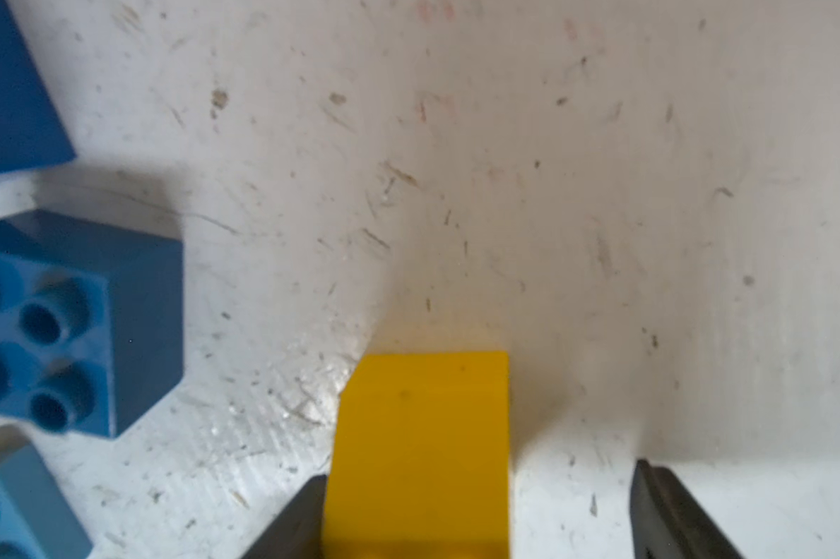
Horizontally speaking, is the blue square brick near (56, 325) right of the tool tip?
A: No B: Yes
A
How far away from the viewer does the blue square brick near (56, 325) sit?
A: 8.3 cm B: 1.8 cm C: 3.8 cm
A
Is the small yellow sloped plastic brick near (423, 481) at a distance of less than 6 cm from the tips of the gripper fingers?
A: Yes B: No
A
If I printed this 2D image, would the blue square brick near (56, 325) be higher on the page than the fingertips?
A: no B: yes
B
